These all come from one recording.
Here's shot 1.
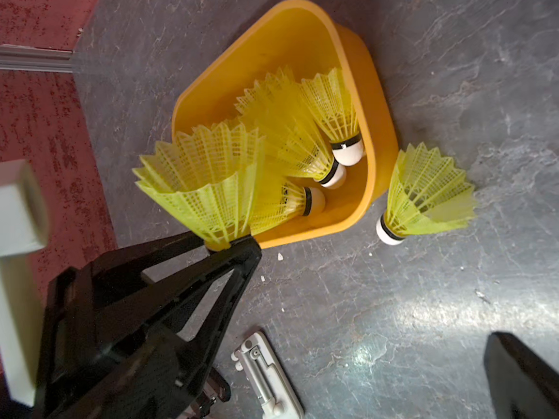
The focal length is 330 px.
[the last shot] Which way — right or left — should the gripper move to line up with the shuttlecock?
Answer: right
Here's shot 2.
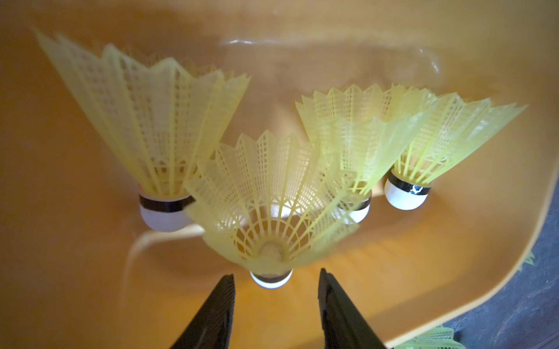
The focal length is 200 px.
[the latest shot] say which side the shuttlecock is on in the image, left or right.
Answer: right
